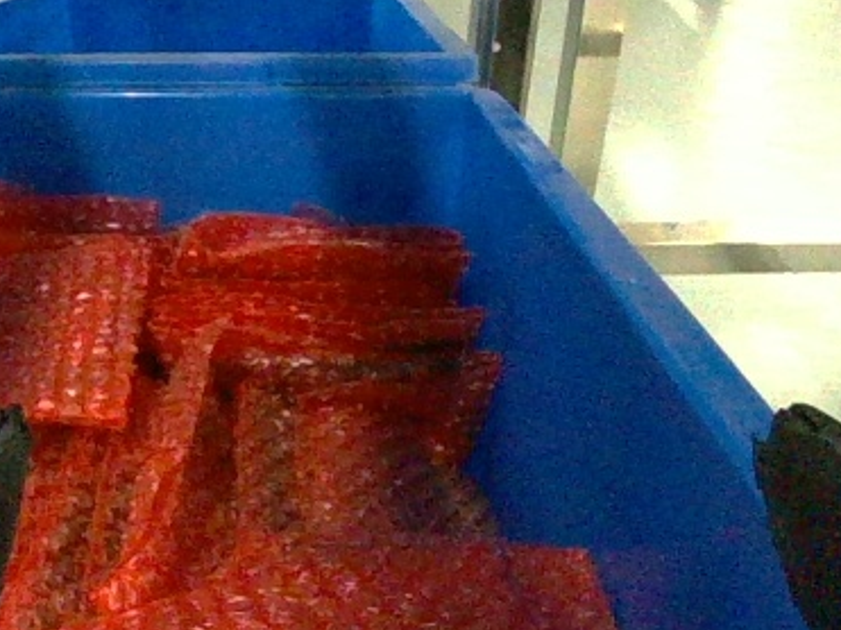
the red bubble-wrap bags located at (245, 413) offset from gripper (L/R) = left by 37 millimeters
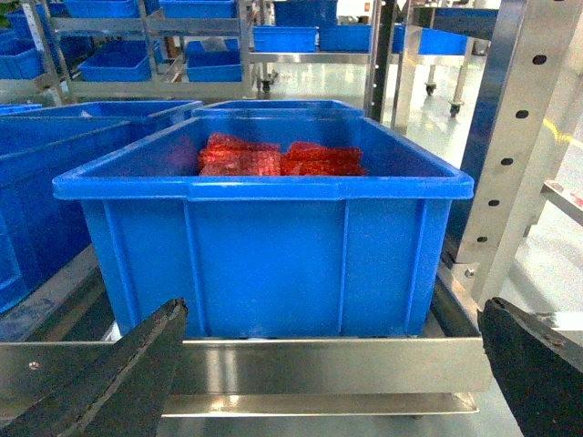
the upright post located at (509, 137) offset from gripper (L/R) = right by 200 millimeters
